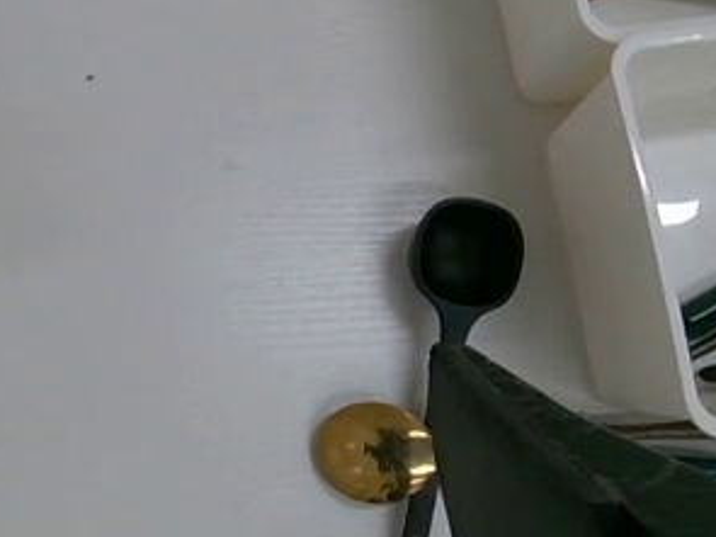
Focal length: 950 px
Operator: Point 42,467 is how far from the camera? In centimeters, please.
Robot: It's about 37.0 cm away.
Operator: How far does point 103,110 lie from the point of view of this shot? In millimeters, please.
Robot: Depth: 403 mm.
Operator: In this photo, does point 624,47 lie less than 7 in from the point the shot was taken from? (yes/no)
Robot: no
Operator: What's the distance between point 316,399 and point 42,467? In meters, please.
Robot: Looks like 0.116 m.
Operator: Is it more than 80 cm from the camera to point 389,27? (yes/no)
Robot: no
